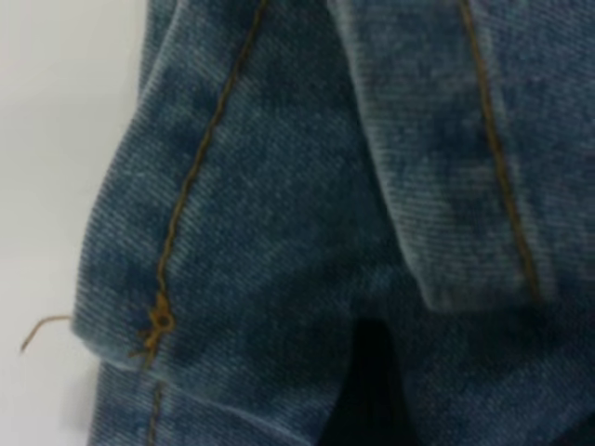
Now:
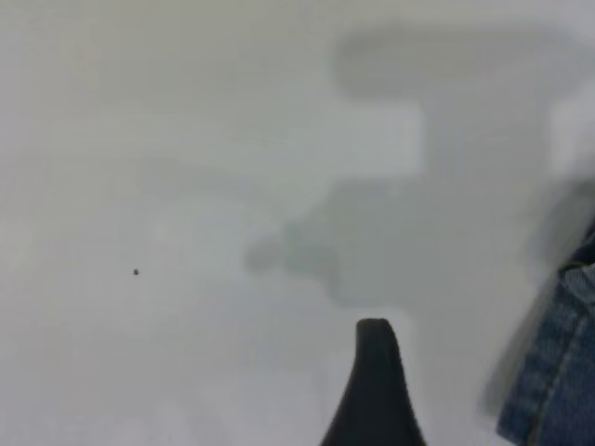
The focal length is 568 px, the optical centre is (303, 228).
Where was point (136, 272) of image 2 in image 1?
out of view
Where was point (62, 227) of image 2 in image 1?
out of view
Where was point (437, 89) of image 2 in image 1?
out of view
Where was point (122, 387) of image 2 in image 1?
out of view
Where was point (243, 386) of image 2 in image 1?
out of view
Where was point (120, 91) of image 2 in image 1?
out of view
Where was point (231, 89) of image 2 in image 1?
out of view
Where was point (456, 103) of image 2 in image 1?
out of view
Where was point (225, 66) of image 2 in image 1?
out of view
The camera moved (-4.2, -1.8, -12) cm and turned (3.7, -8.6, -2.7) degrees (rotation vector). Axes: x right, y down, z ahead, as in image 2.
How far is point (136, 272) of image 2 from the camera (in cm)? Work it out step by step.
Same point in image 1: out of view, so can't triangulate
Estimated depth ≈ 25.5 cm
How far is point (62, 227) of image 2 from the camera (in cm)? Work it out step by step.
Same point in image 1: out of view, so can't triangulate
Estimated depth ≈ 25.8 cm
